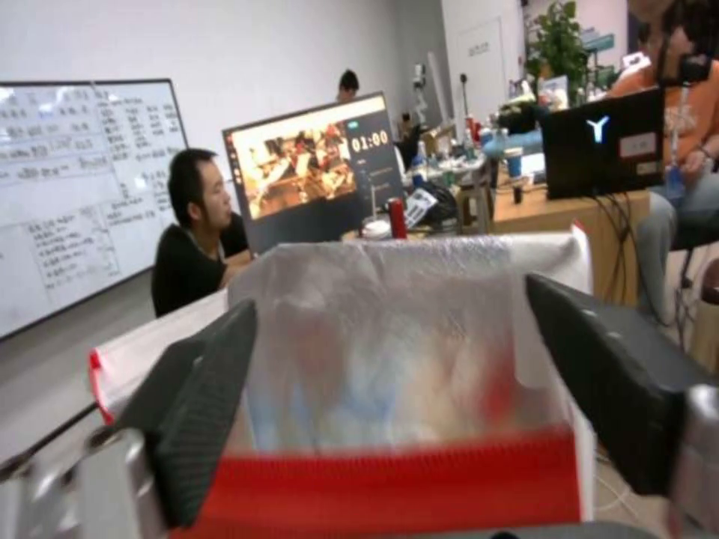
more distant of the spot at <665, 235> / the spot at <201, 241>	The spot at <201, 241>
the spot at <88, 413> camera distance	2.19m
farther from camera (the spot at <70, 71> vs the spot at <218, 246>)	The spot at <70, 71>
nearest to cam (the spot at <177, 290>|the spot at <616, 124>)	The spot at <616, 124>
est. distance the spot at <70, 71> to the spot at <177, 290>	1.46m
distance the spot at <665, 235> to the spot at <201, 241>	1.74m
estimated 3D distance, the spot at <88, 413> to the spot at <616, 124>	2.87m
